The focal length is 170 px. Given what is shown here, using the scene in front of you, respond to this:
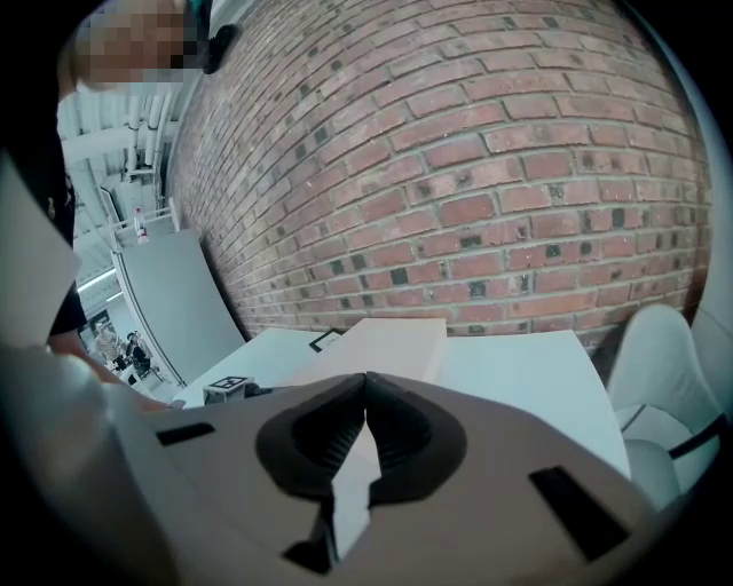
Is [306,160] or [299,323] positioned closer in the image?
[306,160]

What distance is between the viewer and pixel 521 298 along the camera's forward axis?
31.3 centimetres

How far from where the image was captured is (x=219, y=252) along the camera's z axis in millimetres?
864

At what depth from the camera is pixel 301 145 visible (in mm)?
383

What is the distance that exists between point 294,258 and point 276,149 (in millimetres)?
367

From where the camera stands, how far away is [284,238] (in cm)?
55.7

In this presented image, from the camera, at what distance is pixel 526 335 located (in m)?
0.331

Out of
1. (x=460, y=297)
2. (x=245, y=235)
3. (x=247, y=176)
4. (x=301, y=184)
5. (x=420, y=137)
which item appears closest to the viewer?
(x=420, y=137)

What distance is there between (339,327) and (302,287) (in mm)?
201

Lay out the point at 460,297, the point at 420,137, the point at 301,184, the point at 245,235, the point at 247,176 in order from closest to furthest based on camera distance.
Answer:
the point at 420,137, the point at 460,297, the point at 301,184, the point at 247,176, the point at 245,235

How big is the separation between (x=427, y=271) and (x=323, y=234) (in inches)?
12.04

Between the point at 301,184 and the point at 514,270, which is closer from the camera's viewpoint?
the point at 514,270

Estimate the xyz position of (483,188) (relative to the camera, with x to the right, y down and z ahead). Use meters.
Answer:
(0.225, -0.199, 0.268)

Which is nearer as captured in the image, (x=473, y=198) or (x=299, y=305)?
(x=473, y=198)

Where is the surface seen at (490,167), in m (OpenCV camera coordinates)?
(0.234, -0.234, 0.245)

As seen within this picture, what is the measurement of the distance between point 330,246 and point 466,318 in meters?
0.416

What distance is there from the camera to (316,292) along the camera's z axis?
0.594 m

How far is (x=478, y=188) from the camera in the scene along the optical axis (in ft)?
0.897

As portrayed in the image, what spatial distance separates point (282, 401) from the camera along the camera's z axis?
6.9cm

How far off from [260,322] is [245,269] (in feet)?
1.117

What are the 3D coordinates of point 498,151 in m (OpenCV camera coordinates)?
(0.246, -0.262, 0.224)

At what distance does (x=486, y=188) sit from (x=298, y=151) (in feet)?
1.593

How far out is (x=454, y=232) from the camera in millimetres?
332
